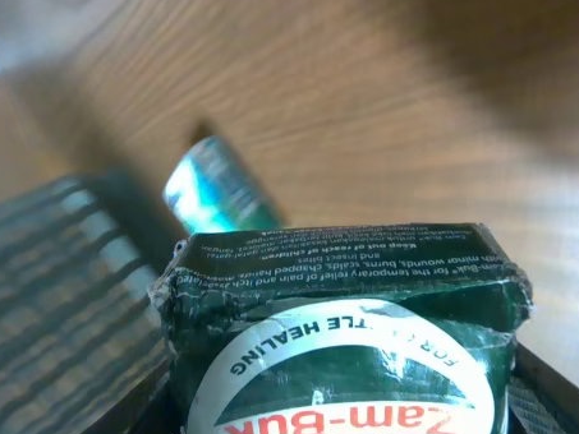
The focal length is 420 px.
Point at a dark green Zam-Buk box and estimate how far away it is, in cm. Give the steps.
Position in the image: (339, 326)
Edge pixels: (166, 336), (514, 336)
Size in pixels = 514 - 166 = 348 px
True size ≈ 5.4 cm
Distance from the camera = focal length * true size / size in pixels = 420 * 5.4 / 348 = 6.5 cm
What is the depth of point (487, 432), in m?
0.066
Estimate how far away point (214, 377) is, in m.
0.063
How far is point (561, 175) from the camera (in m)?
0.117
